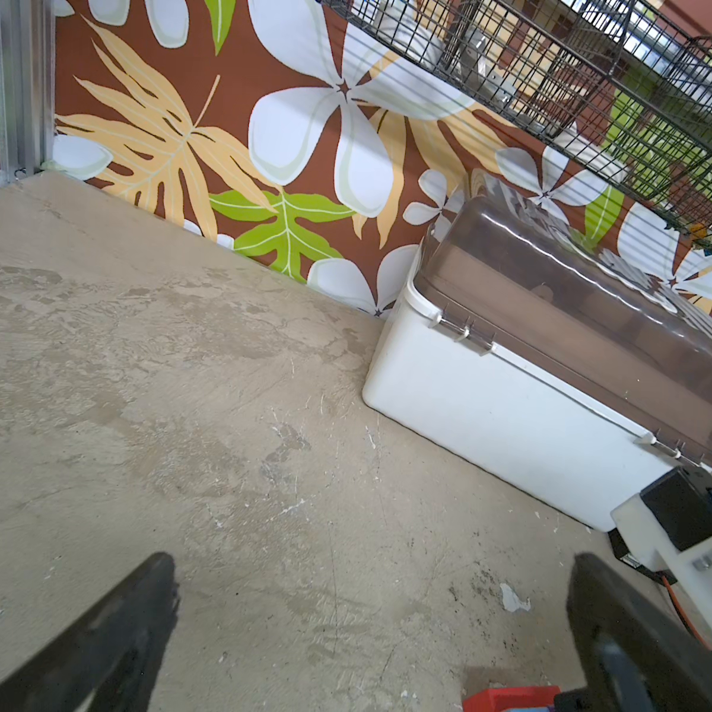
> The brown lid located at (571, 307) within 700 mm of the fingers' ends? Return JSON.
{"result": true}
